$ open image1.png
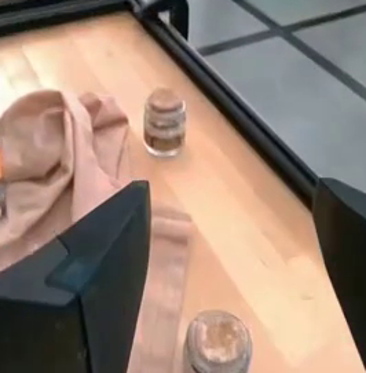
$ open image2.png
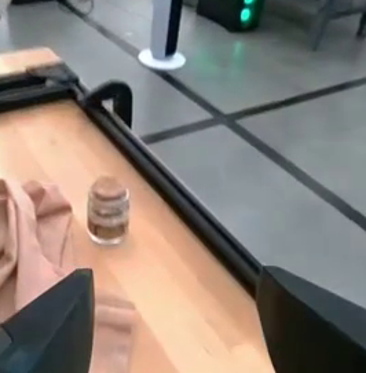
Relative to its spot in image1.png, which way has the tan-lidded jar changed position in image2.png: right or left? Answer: Left.
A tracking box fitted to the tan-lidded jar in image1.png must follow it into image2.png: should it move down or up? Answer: Down.
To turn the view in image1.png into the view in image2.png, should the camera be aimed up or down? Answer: Up.
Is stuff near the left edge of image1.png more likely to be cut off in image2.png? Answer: Yes.
